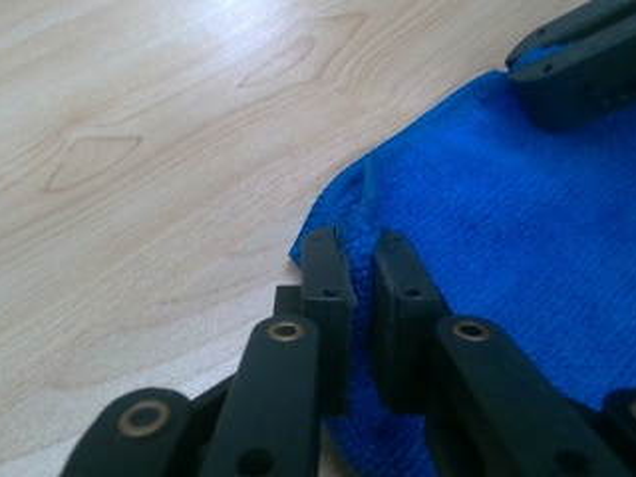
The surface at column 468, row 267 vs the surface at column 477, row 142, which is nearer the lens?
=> surface at column 468, row 267
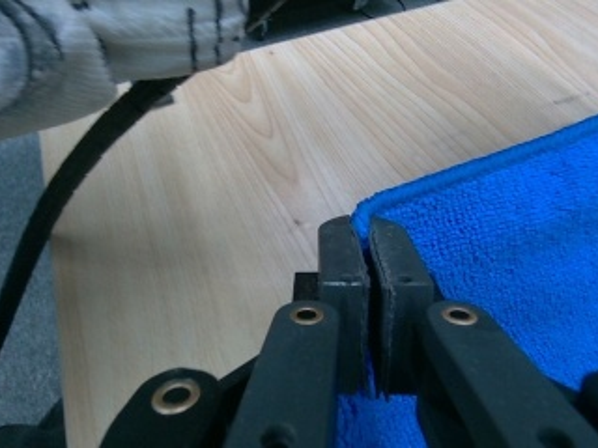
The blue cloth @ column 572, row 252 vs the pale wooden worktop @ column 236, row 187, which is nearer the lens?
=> blue cloth
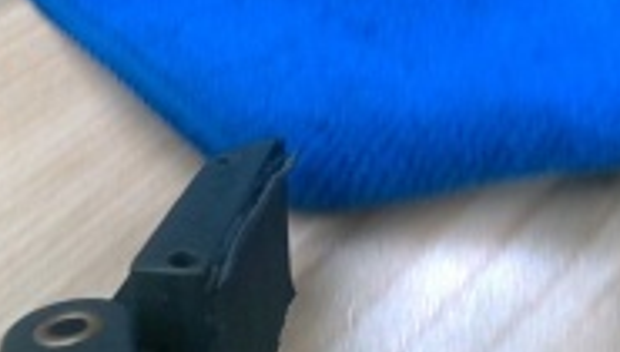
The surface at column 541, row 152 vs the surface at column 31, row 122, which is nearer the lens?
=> surface at column 541, row 152
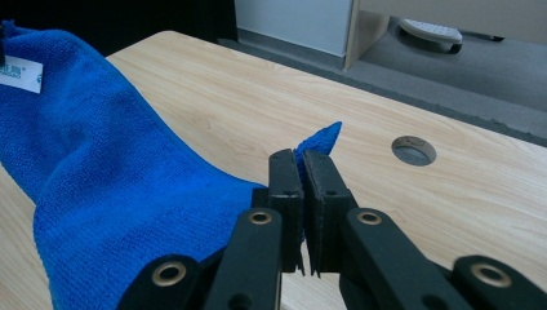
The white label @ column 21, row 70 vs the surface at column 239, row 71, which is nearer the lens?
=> white label @ column 21, row 70
